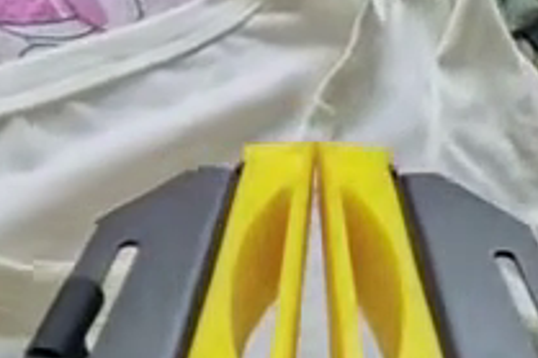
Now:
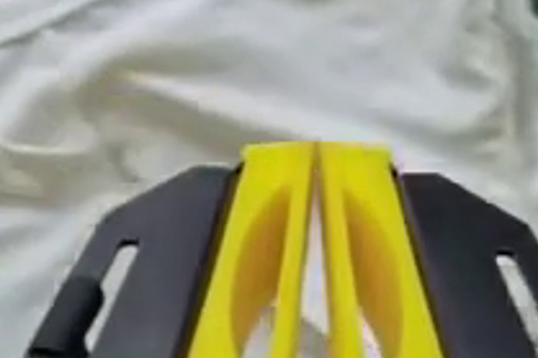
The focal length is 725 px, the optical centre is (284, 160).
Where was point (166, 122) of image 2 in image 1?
hidden
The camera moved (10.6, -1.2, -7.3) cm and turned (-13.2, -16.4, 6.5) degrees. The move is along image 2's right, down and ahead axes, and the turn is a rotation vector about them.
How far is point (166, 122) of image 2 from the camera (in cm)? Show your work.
Match in image 1: hidden, so can't triangulate
Depth by eye ≈ 41.1 cm
